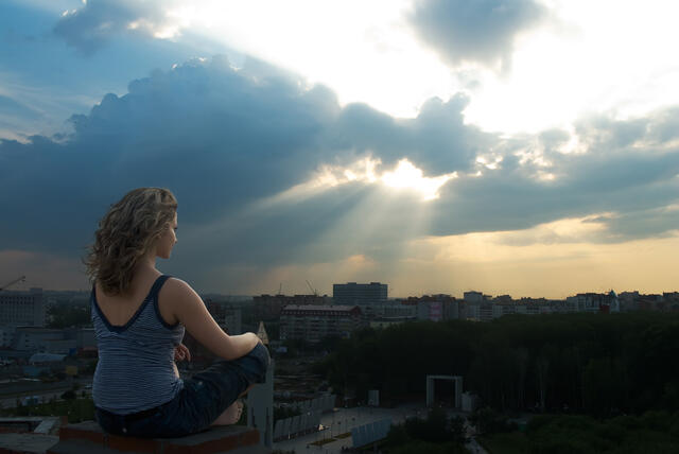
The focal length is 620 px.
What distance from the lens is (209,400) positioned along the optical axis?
2293 millimetres

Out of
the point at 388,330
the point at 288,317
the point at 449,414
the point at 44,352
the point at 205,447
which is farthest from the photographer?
the point at 288,317

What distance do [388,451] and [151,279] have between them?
65.4 feet

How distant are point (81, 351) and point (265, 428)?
151ft

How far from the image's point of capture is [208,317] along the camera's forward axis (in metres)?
2.26

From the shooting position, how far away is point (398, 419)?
28844 mm

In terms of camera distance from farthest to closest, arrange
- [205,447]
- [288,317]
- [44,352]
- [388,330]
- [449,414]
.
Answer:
1. [288,317]
2. [44,352]
3. [388,330]
4. [449,414]
5. [205,447]

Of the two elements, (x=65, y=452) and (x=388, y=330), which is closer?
(x=65, y=452)

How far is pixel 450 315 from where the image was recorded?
254ft

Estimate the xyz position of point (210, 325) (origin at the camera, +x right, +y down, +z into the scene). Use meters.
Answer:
(-0.47, 0.36, 2.27)

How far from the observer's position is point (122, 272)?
7.23 feet

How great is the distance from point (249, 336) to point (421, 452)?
15.9 m

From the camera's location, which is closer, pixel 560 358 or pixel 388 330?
pixel 560 358

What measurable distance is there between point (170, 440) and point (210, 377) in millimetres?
268

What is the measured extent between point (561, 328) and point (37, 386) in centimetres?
2958

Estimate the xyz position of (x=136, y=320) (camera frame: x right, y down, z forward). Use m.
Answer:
(-0.72, 0.33, 2.21)

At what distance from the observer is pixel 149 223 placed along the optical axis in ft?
7.51

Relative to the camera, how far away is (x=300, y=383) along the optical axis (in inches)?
1545

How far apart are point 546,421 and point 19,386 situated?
94.8ft

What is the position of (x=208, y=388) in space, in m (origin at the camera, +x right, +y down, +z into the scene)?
(-0.49, 0.60, 2.31)

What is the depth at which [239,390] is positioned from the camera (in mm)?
2383

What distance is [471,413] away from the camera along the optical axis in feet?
97.5

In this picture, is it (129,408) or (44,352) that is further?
(44,352)
